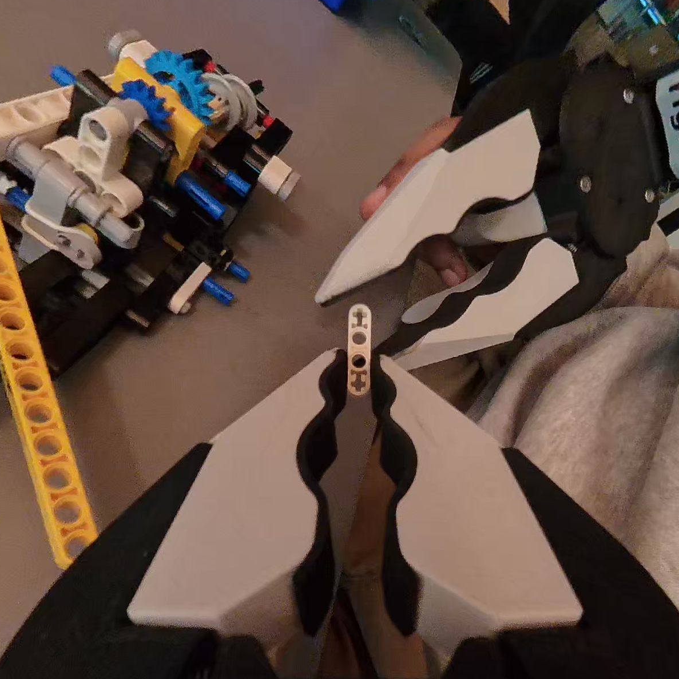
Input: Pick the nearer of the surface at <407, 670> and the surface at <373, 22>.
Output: surface at <407, 670>
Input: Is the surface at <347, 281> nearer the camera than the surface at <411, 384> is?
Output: no
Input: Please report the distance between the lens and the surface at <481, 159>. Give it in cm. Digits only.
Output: 16.5
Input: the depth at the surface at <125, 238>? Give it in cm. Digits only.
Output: 13.2
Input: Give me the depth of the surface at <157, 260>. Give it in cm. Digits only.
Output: 17.3
